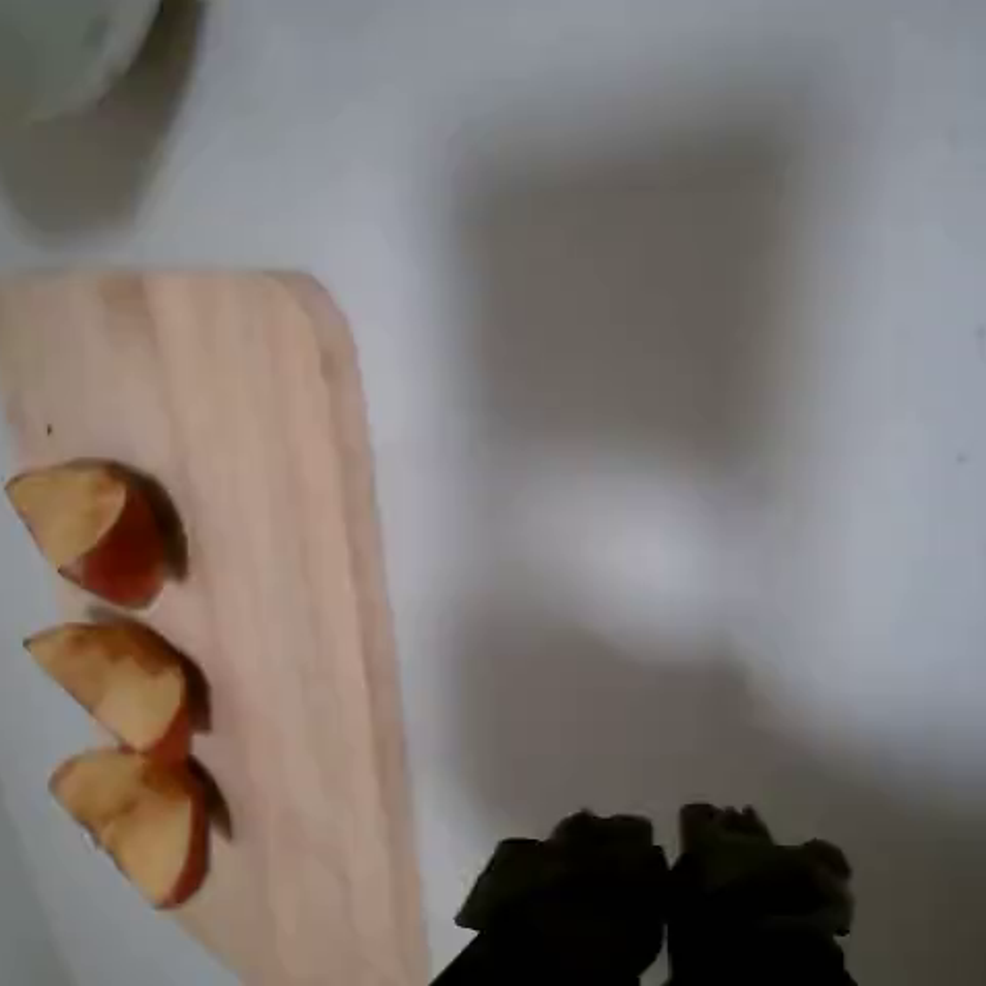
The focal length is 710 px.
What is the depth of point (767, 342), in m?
0.072
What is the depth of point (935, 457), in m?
0.067
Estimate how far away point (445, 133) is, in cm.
8.5
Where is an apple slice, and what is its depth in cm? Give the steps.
Location: (139, 805)
Opposite edges: (92, 751), (204, 875)
Apparent span = √((204 - 92)² + (875 - 751)²) = 167 px
Real span ≈ 3.9 cm
Distance = focal length · real span / apparent span = 710 · 3.9 / 167 = 16.6 cm
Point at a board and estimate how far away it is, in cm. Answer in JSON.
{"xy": [213, 381], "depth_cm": 12.4}
